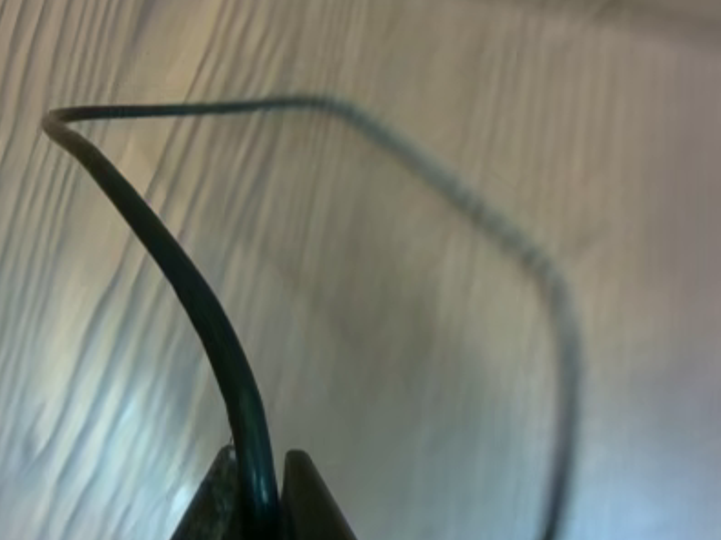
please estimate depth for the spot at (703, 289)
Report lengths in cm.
29.4 cm or so.
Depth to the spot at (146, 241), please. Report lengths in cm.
It's 24.7 cm away.
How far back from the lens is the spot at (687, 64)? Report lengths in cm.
Depth: 31.2 cm.
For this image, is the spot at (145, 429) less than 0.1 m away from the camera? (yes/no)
no
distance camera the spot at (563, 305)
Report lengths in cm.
Approximately 27.9 cm.
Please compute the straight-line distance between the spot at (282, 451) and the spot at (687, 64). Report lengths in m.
Somewhere around 0.269 m.
